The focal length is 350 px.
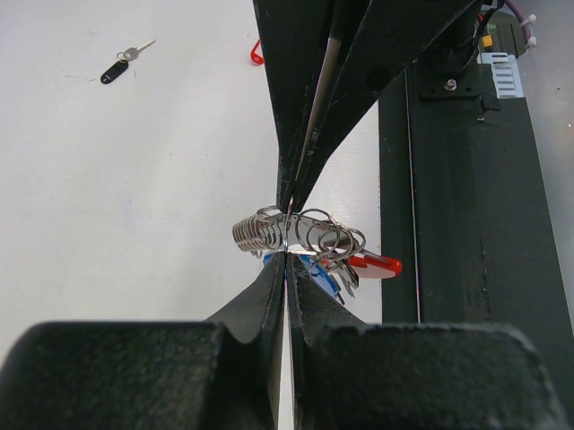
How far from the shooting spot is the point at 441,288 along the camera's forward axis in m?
0.342

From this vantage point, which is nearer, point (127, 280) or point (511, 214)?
point (511, 214)

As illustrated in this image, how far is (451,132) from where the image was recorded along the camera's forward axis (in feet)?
1.324

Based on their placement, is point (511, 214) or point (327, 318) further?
point (511, 214)

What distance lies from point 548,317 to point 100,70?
2.099 feet

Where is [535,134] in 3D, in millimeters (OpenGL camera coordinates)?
(276, 96, -390)

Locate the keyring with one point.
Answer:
[262, 232]

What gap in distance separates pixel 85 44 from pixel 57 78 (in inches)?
2.83

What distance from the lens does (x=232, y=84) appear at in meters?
0.475

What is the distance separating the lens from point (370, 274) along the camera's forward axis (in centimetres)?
20.1

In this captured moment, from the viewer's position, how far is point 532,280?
0.332 metres

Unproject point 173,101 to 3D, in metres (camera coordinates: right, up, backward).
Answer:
(-0.158, 0.163, -0.478)

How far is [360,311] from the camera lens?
345 mm

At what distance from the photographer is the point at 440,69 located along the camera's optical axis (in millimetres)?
428

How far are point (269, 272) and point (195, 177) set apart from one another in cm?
33.5

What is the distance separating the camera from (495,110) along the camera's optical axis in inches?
15.96

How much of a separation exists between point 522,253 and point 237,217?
0.974ft

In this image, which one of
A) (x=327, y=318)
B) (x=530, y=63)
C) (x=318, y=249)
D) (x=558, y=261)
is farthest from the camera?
(x=530, y=63)
